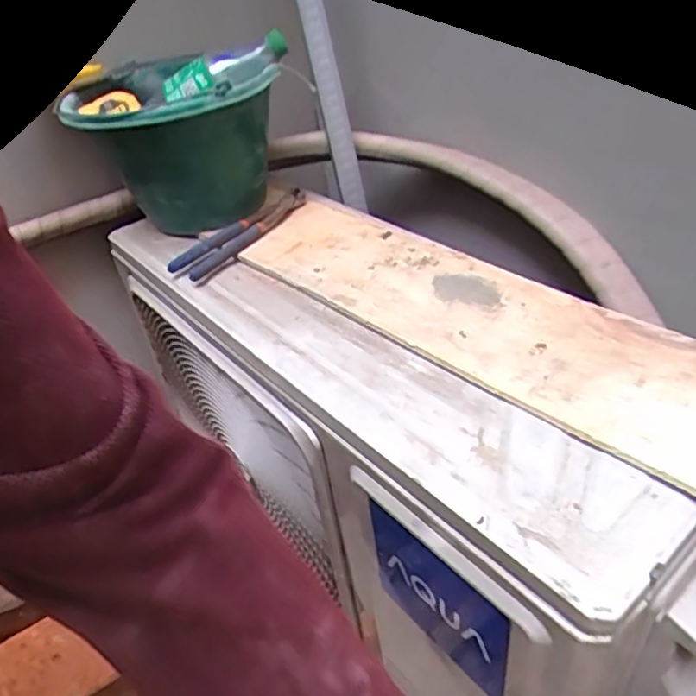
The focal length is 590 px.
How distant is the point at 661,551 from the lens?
1.237 ft

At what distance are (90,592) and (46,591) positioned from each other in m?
0.017

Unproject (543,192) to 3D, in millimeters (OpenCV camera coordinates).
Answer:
(248, -197, 743)

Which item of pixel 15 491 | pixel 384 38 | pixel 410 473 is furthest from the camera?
pixel 384 38

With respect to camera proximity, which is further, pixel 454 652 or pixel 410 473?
pixel 454 652

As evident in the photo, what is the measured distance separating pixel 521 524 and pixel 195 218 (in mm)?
530

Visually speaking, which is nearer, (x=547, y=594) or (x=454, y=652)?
(x=547, y=594)

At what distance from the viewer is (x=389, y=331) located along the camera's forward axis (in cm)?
56.8

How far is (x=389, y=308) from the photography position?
1.931 feet

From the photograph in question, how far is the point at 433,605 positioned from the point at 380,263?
346mm

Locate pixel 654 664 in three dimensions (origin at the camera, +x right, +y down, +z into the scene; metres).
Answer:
(0.243, 0.250, 0.464)

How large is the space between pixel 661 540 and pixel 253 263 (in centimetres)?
49.5

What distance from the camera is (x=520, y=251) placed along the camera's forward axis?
0.785m

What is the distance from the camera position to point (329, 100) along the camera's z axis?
0.769m

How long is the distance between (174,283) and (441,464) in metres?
0.405

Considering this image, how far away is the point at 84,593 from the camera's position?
0.737ft

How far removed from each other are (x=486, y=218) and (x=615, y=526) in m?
0.482

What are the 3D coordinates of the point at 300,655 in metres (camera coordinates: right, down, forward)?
(-0.020, 0.128, 0.245)

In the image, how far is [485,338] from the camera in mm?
535

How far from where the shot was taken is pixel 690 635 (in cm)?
41.9

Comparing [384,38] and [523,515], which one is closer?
[523,515]

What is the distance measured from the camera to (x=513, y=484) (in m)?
0.426

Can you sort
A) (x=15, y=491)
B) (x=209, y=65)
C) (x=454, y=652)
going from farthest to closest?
(x=209, y=65) > (x=454, y=652) > (x=15, y=491)
